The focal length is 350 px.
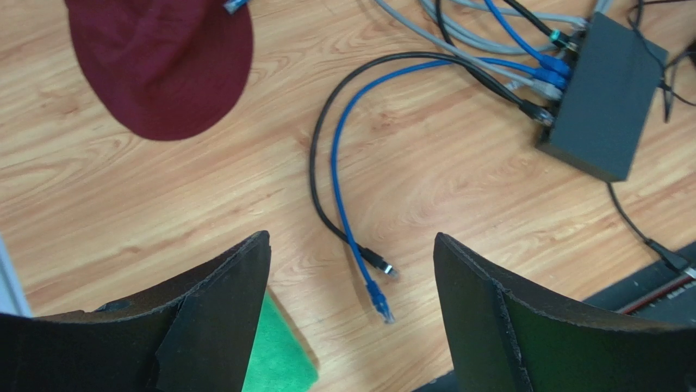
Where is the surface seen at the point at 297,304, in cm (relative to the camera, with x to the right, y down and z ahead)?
(-5.8, 11.0, 36.9)

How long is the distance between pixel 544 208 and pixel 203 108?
15.24 inches

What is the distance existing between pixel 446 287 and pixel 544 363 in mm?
65

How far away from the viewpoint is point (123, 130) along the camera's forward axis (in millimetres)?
375

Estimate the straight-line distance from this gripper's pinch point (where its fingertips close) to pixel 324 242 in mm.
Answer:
232

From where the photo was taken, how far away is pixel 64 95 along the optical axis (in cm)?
37.4

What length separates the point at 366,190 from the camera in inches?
15.18

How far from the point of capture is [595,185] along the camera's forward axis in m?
0.403

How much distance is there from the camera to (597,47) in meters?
0.376

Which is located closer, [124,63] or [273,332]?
[124,63]

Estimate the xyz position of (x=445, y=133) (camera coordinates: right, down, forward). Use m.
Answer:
(0.104, -0.075, 0.398)

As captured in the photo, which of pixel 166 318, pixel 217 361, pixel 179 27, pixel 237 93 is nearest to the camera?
pixel 166 318

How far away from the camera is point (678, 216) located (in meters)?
0.406

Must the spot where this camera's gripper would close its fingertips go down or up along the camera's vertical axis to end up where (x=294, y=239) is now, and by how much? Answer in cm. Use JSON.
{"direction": "down", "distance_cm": 2.4}

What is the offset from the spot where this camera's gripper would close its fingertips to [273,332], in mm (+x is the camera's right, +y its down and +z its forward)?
(-77, 111, 195)

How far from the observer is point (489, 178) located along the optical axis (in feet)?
1.298

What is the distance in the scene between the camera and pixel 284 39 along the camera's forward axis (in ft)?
1.301

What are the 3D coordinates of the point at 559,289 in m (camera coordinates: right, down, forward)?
(0.229, 0.100, 0.388)

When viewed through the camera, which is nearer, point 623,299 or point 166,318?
point 166,318

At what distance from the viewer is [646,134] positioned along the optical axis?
414 millimetres

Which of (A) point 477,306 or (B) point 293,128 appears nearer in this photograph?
(A) point 477,306

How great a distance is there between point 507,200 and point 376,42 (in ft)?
0.764

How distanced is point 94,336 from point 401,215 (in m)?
0.348

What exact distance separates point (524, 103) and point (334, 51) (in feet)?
0.705

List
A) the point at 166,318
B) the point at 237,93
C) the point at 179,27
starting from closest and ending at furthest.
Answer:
the point at 166,318, the point at 179,27, the point at 237,93

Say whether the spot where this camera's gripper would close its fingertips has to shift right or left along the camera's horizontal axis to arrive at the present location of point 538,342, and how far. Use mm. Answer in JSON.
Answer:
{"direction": "right", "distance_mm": 35}

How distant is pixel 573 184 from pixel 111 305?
0.448 meters
